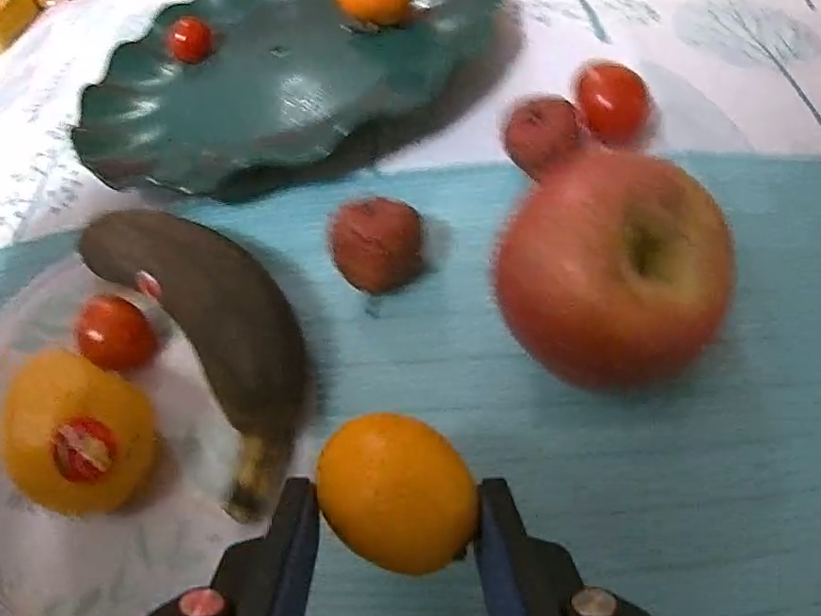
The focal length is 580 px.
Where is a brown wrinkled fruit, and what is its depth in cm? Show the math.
Location: (373, 234)
Edge pixels: (376, 197), (376, 293)
Size in the image = 293 − 197 = 96 px
True size ≈ 3.1 cm
Depth = focal length × true size ÷ size in the image = 580 × 3.1 ÷ 96 = 18.7 cm
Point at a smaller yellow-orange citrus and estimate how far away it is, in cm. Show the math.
Location: (394, 484)
Edge pixels: (345, 544), (448, 441)
Size in the image = √((448 − 345)² + (544 − 441)²) = 146 px
True size ≈ 2.8 cm
Depth = focal length × true size ÷ size in the image = 580 × 2.8 ÷ 146 = 11.1 cm
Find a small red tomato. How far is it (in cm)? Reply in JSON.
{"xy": [112, 331], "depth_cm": 18.7}
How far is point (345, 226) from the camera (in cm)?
17.9
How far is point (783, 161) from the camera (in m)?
0.188
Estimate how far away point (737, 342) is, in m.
0.158
